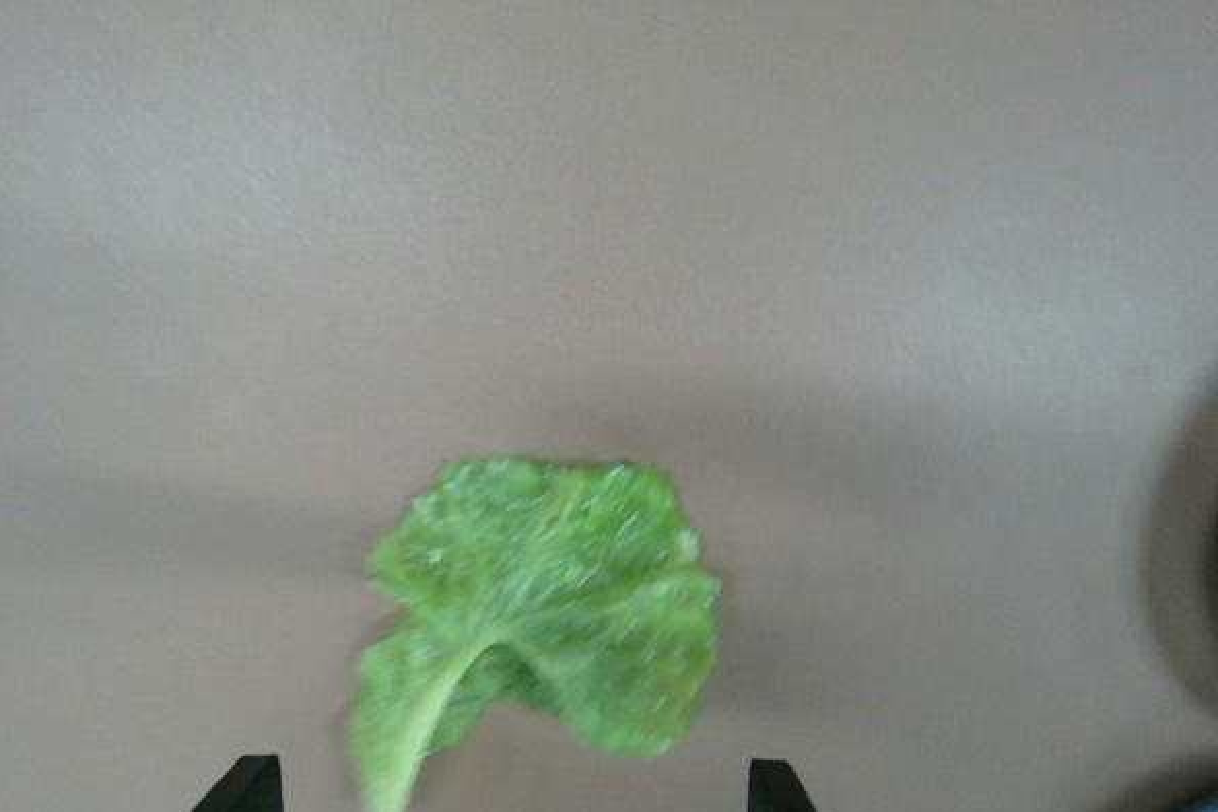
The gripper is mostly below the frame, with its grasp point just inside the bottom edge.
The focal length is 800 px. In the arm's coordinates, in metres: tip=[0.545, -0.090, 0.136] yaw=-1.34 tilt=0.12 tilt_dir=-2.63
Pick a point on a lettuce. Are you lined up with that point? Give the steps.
Lettuce: pixel (551, 588)
Spot straight below the gripper: (524, 601)
Error right in the image ~ 0.009 m
Error up in the image ~ 0.005 m
Image right, in the arm's axes = (cos(yaw), sin(yaw)) = (cos(-1.34), sin(-1.34)) = (0.229, -0.973)
Image up, in the arm's axes = (-sin(yaw), cos(yaw)) = (0.973, 0.229)
Move = error right * image right + error up * image up = 0.009 * (0.229, -0.973) + 0.005 * (0.973, 0.229) = (0.007, -0.008) m
Target = tip + move = (0.545, -0.090) + (0.007, -0.008) = (0.552, -0.098) m
Length of the move = sqrt(0.007**2 + (-0.008)**2) = 0.011 m
Lined up (within 0.02 m)? 0.011 < 0.02, so yes
